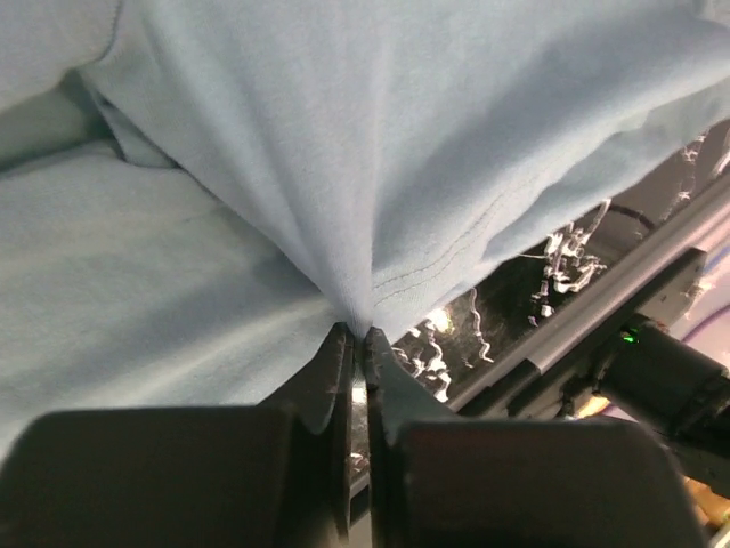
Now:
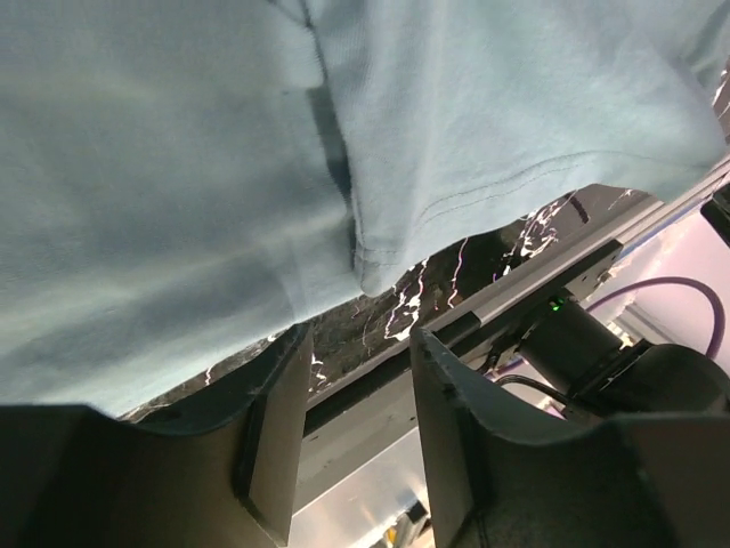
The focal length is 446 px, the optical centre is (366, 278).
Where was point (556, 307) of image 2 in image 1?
[630, 338]
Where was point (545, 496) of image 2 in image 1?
on the gripper
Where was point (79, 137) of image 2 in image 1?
[11, 303]
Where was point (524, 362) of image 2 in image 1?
[612, 405]
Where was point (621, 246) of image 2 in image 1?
[704, 253]
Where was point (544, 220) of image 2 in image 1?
[574, 252]
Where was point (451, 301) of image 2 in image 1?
[486, 356]
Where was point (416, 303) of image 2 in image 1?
[441, 365]
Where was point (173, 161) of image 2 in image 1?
[104, 300]
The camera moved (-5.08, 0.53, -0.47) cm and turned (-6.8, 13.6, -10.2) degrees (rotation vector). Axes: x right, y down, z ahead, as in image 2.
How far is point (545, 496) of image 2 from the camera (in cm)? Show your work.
Match in image 1: it moves with the camera, so can't triangulate
Estimated depth ≈ 4.5 cm
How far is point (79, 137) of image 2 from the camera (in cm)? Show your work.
Match in image 1: (11, 303)
Lens distortion: small
Corrected for the turn = (11, 303) rotated by (6.8, -13.6, 10.2) degrees = (-205, 157)
Disparity in x = -205 − 79 = -284 px
Pixels from centre = -205 − 366 = -571 px
Depth = (focal length × move right − pixels from centre × move ahead) / disparity = (446 × (-5.08) − (-571) × (-0.47)) / (-284) = (-2265.68 − 268.37) / (-284) = -2534.05 / (-284) = 8.9 cm
